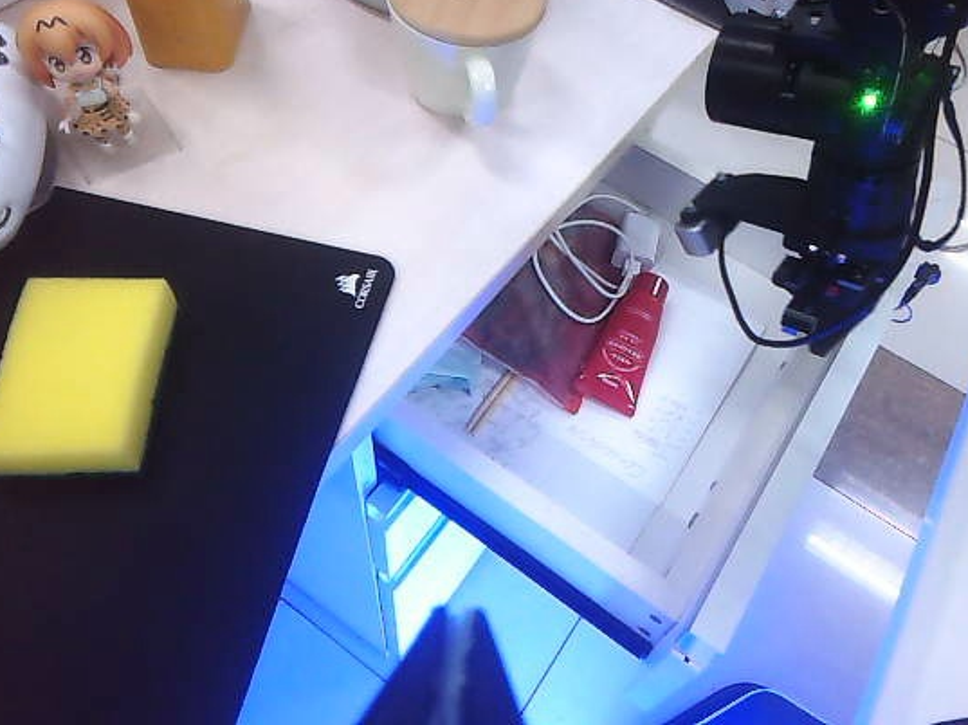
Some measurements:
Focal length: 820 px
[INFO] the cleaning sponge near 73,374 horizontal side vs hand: left
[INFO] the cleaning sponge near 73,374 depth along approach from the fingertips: 261 mm
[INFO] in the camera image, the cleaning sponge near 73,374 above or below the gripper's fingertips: above
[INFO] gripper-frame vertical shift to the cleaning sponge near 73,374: down by 146 mm
